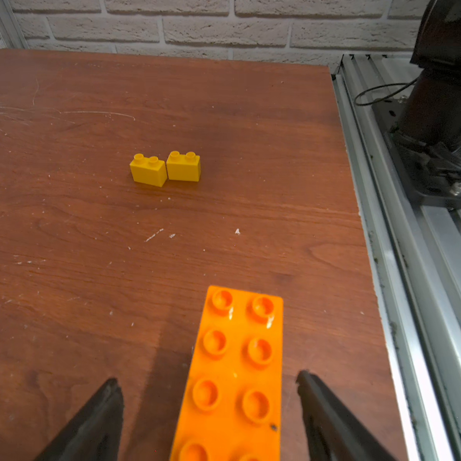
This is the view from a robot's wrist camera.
the orange brick at (x=228, y=428) offset from gripper (L/R) ... 0.005 metres right
the orange brick at (x=228, y=428) depth value ... 0.083 metres
